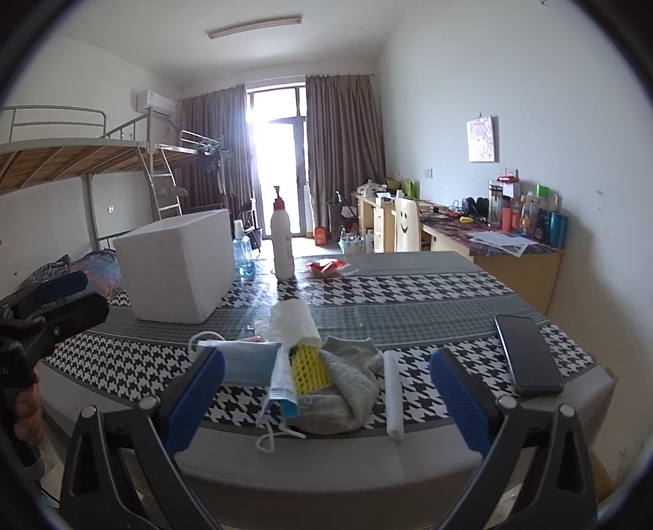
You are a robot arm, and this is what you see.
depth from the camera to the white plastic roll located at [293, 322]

about 32.9 centimeters

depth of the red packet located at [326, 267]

about 52.8 centimeters

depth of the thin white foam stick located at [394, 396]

about 21.2 centimeters

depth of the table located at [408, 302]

about 41.2 centimeters

